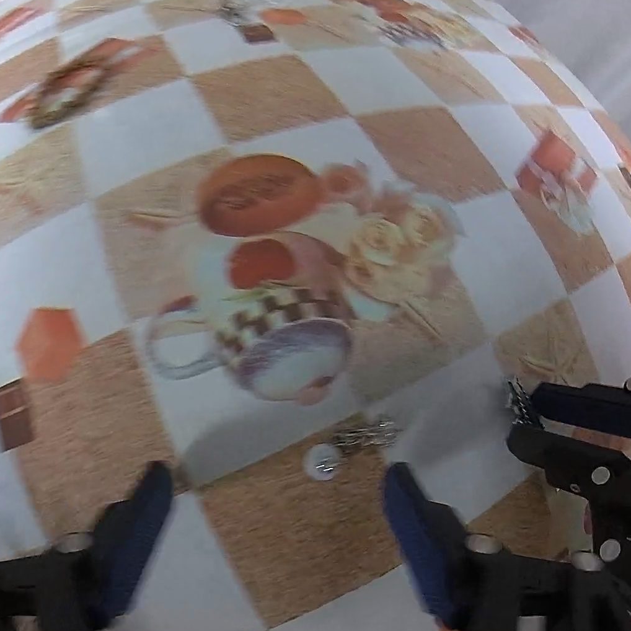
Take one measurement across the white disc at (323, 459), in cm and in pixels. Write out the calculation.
True size ≈ 1.4 cm
Edge pixels: (310, 477), (335, 445)
Size in the image = sqrt((335 - 310)^2 + (477 - 445)^2) = 41 px
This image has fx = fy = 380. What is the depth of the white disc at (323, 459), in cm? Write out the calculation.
Depth = focal length * true size / size in the image = 380 * 1.4 / 41 = 13.0 cm
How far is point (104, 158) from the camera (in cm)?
14.7
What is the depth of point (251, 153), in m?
0.152
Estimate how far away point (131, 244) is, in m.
0.141
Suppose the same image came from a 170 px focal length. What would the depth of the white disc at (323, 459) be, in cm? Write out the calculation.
Depth = focal length * true size / size in the image = 170 * 1.4 / 41 = 5.8 cm
